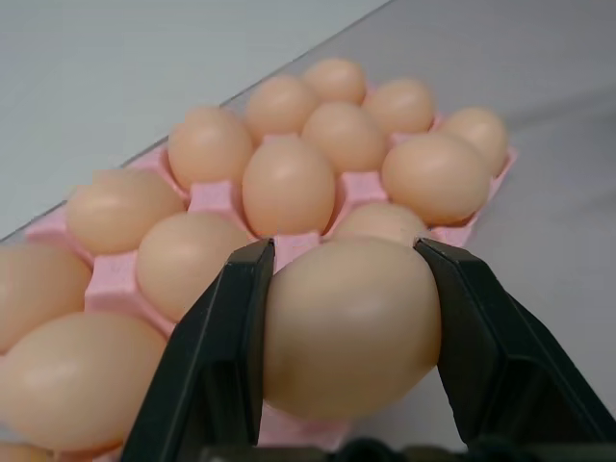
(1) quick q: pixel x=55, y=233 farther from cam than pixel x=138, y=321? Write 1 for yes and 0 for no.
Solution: 1
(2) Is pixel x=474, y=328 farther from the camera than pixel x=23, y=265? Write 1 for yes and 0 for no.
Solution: 0
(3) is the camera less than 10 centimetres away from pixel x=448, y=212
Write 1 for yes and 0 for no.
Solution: 0
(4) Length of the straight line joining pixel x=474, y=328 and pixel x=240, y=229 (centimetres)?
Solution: 9 centimetres.
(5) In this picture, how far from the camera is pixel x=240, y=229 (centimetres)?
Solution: 14 centimetres.
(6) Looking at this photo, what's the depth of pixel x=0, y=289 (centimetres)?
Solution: 12 centimetres.
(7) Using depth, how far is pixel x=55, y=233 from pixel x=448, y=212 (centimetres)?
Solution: 16 centimetres.
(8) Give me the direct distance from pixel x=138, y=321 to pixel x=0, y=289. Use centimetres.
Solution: 4 centimetres.
